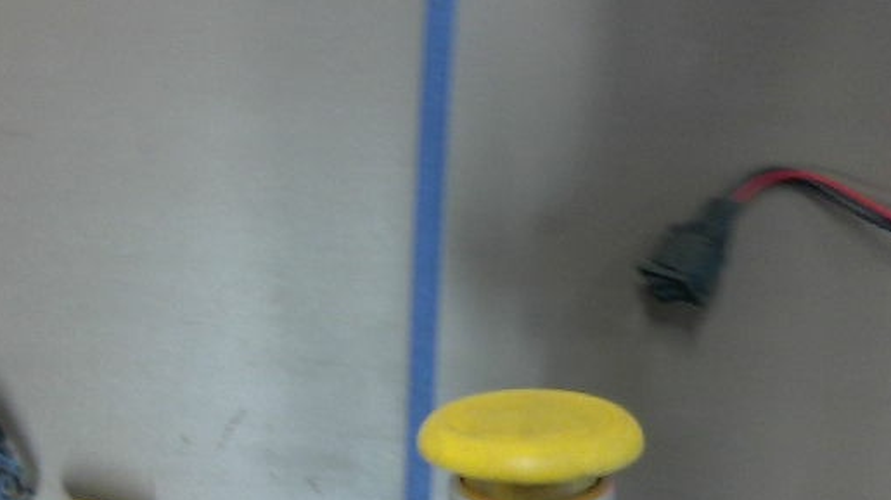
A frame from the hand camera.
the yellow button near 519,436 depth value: 138 millimeters
